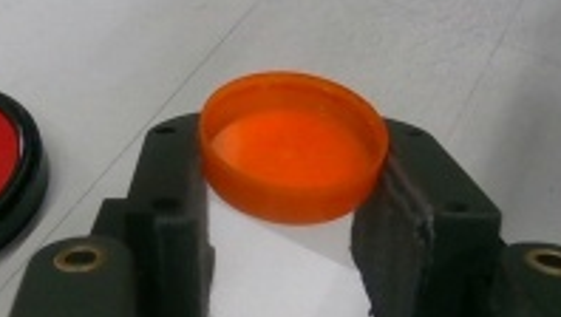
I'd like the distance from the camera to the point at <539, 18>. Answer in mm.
257 mm

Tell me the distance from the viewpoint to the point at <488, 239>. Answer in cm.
8.4 cm

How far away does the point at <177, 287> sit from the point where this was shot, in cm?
8.0 cm

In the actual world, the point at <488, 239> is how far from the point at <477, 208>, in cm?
0.4 cm

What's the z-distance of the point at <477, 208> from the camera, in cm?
8.5 cm

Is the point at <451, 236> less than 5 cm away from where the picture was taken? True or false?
false

